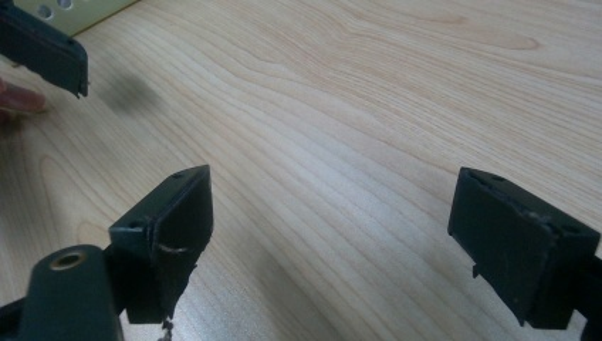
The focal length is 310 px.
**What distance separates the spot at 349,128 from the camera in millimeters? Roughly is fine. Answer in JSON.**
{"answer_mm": 150}

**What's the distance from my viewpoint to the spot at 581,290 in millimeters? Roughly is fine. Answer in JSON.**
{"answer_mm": 63}

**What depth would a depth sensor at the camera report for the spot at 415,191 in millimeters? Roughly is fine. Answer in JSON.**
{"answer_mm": 126}

